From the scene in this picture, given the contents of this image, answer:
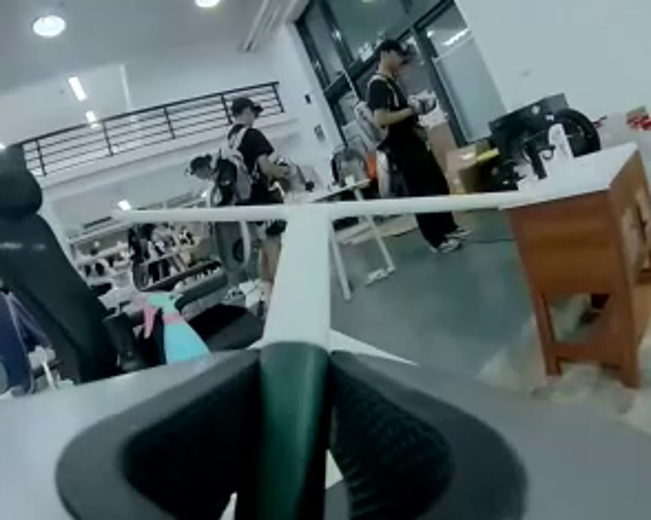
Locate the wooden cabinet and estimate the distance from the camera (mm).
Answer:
(583,233), 963 mm

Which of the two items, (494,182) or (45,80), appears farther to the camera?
(45,80)

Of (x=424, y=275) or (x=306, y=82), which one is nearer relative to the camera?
(x=424, y=275)

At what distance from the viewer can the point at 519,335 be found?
1.211 m

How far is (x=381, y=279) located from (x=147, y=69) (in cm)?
622.1

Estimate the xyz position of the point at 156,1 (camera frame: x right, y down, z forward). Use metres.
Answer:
(-3.063, -4.579, 4.430)

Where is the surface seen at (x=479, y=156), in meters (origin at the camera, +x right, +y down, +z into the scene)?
(1.803, -1.148, 3.577)

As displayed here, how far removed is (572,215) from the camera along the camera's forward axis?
971mm

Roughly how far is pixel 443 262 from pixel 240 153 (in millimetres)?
1640

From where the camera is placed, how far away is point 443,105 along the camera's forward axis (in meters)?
4.036

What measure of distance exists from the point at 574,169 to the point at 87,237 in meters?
6.595

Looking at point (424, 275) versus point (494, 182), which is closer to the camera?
point (424, 275)

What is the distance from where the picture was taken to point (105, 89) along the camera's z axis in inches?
200.62

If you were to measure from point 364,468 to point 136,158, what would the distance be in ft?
21.287

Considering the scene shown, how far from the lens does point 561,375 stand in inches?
49.76

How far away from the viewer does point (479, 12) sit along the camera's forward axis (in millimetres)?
2781

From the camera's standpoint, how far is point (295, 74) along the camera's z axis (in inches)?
231.82

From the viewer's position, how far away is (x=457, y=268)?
7.167 ft
